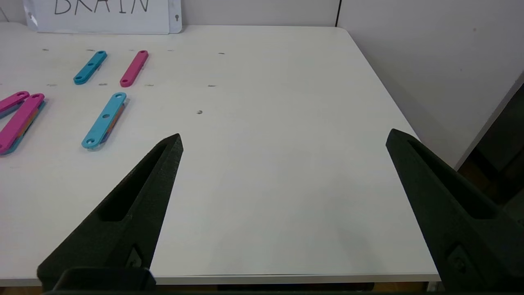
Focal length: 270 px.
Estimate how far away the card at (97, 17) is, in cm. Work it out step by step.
Physical size ≈ 30.0 cm
Edges: (33, 17), (169, 17)
Apparent size = 169 - 33 = 136 px
Distance = focal length * physical size / apparent size = 270 * 30.0 / 136 = 59.6 cm
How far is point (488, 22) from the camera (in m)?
0.394
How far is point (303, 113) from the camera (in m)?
0.387
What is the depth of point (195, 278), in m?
0.220
